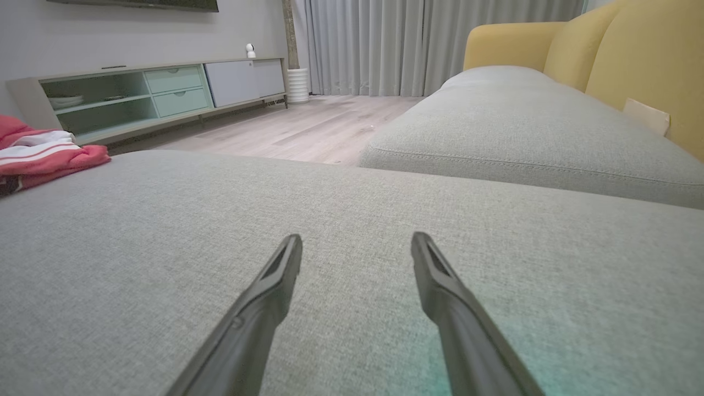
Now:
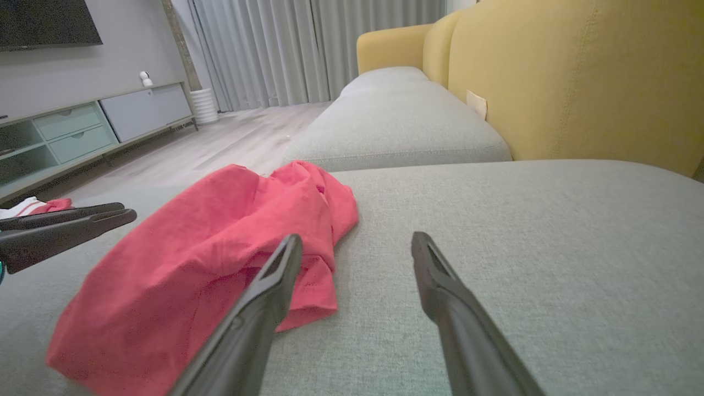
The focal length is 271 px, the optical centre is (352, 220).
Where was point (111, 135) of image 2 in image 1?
[209, 99]
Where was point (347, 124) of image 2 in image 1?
[461, 114]
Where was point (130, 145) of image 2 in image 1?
[225, 111]
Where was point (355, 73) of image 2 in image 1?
[458, 70]
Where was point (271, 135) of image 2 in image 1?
[355, 122]
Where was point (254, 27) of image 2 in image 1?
[361, 12]
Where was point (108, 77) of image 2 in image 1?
[218, 45]
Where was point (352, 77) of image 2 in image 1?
[453, 73]
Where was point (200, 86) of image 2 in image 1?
[298, 65]
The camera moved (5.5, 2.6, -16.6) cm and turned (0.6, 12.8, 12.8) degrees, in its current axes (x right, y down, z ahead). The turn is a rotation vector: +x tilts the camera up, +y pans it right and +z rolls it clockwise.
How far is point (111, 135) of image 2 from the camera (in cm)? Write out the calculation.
In image 1: (209, 99)
Lens distortion: too large to triangulate
Estimated depth: about 197.5 cm
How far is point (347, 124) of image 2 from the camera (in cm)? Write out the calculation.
In image 1: (461, 114)
Lens distortion: small
With the camera's turn undone = (461, 114) rotated by (-0.6, -12.8, -12.8) degrees = (372, 109)
Shift in x = 372 - 347 = 25 px
Pixels from centre = 372 - 352 = 20 px
Depth = (focal length * move right - pixels from centre * move ahead) / shift = (271 * 5.5 - 20 * (-16.6)) / 25 = (1490.5 - (-332)) / 25 = 1822.5 / 25 = 72.9 cm
